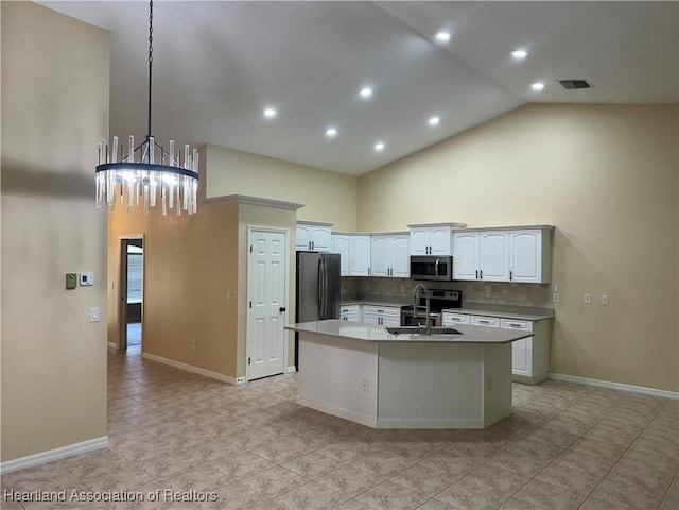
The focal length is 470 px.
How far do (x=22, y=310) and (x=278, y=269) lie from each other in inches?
132

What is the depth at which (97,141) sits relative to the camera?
13.1 feet

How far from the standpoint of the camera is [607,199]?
6039mm

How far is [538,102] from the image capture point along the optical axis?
21.5 feet

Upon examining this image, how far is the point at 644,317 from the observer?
5738mm

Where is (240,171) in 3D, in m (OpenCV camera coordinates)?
(-1.49, -1.25, 7.11)

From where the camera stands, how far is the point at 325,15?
13.6 ft

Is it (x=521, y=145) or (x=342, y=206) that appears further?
(x=342, y=206)

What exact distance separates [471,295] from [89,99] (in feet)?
18.5

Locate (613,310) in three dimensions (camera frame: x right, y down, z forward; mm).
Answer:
(3452, 701, 5949)

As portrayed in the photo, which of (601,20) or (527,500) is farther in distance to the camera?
(601,20)

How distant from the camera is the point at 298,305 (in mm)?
6746

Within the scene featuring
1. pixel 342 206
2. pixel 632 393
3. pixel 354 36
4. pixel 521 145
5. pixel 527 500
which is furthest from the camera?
pixel 342 206

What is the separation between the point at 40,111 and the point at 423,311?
5.46 metres

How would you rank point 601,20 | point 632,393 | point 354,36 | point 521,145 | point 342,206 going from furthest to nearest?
point 342,206
point 521,145
point 632,393
point 354,36
point 601,20

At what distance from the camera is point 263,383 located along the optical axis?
6086 mm

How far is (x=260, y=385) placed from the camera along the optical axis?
598 centimetres

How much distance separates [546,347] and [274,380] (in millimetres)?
3680

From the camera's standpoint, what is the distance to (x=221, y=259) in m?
6.27

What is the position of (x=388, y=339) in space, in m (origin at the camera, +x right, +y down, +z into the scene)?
(0.45, 0.76, 4.28)

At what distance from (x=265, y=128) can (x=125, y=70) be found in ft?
6.75

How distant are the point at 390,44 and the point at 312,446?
3893mm

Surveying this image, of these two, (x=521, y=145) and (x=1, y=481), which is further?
(x=521, y=145)
